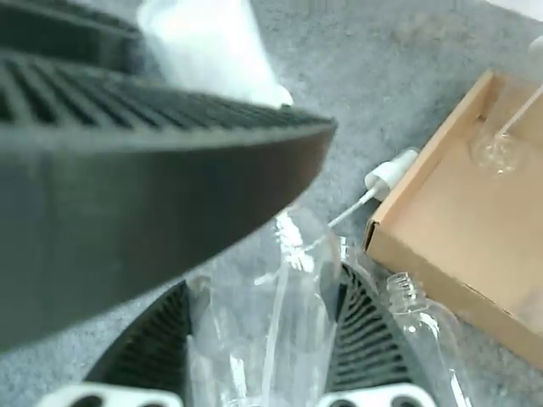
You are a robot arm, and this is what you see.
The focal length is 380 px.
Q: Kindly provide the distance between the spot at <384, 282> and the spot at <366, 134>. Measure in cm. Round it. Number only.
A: 12
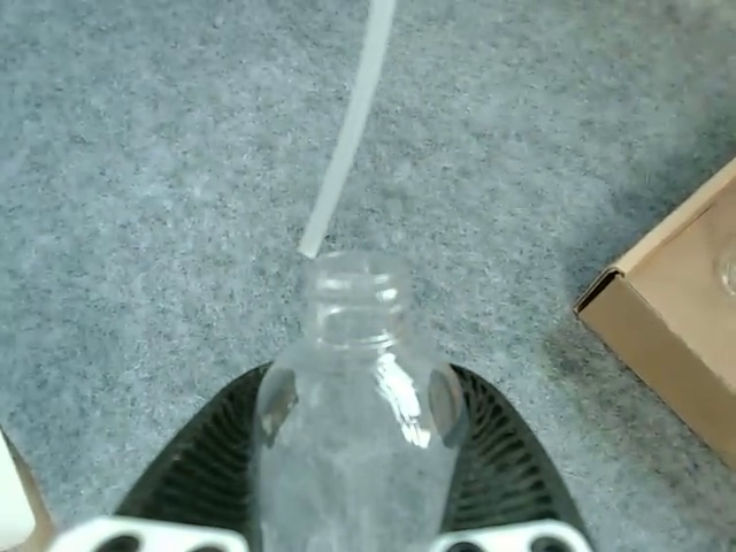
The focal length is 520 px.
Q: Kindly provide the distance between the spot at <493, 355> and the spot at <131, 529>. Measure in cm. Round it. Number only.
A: 17
